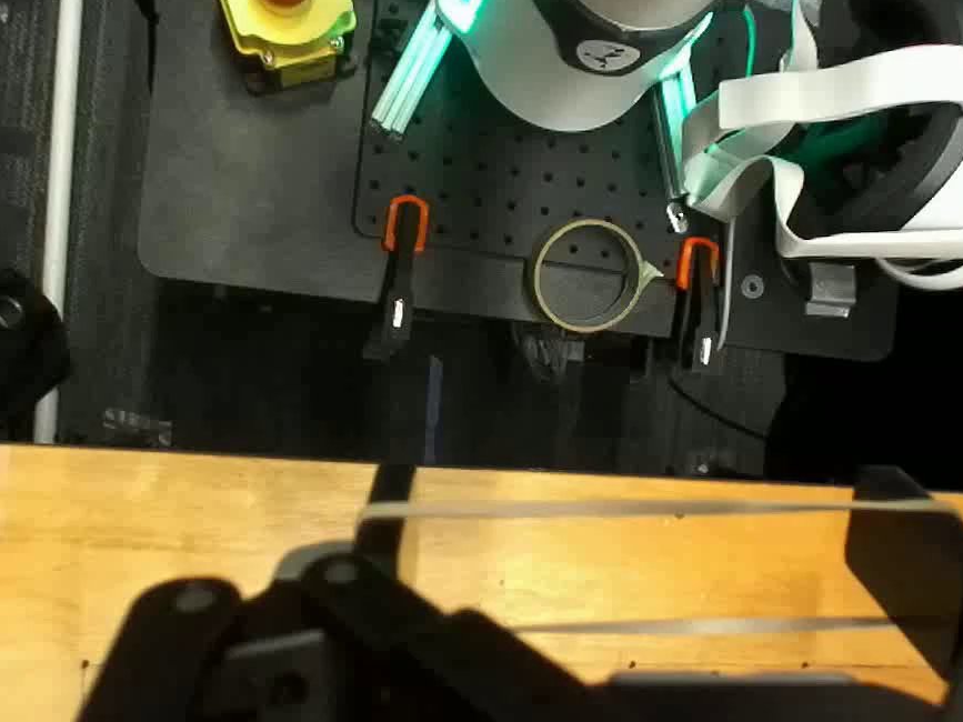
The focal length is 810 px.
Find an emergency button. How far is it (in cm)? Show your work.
Location: (287, 30)
Edge pixels: (231, 36), (353, 12)
Size in pixels = √((353 - 231)² + (36 - 12)²) = 124 px
Actual size ≈ 8.2 cm
Depth = focal length · actual size / size in pixels = 810 · 8.2 / 124 = 53.6 cm
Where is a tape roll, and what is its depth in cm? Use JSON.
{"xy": [588, 321], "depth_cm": 62.9}
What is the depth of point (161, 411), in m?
1.440
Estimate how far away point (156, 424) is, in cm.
143.9
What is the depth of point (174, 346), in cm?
144.1
